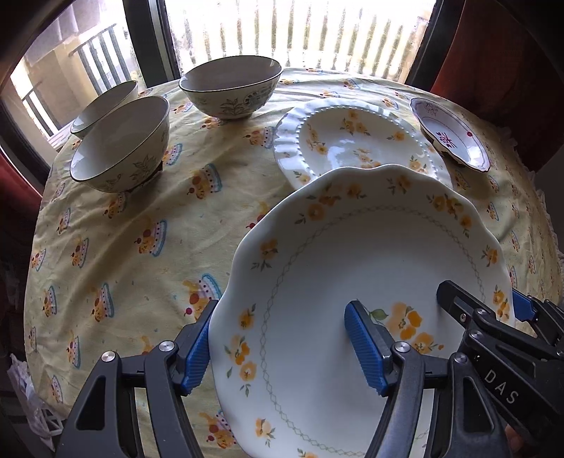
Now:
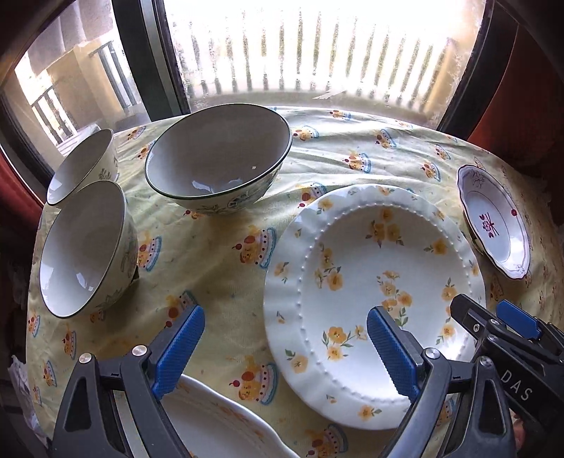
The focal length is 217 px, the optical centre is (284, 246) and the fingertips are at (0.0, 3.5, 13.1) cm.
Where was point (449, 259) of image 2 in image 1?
[409, 143]
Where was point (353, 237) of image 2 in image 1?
[330, 127]
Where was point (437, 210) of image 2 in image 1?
[392, 113]
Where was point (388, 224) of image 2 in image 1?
[356, 122]
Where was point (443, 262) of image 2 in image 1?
[404, 146]
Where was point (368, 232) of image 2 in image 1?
[342, 125]
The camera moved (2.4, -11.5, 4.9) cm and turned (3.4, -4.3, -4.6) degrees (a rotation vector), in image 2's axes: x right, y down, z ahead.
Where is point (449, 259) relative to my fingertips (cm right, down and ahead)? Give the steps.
Same point in image 1: (409, 143)
Lens distortion: too large to triangulate
Estimated depth ~ 16.1 cm
Right of the camera ~ 15.7 cm
Down from the camera ~ 1.2 cm
From the fingertips = (right, down, depth) - fingertips = (15.7, 1.2, 16.1) - (0.0, 3.5, 13.1) = (15.7, -2.3, 3.0) cm
Would closing now pinch that exact spot? no
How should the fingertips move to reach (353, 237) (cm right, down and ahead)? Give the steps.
Same point in image 1: (330, 127)
Lens distortion: too large to triangulate
Estimated depth ~ 18.0 cm
Right of the camera ~ 6.0 cm
Down from the camera ~ -0.8 cm
From the fingertips = (right, down, depth) - fingertips = (6.0, -0.8, 18.0) - (0.0, 3.5, 13.1) = (6.0, -4.3, 4.9) cm
Would closing now pinch that exact spot? no
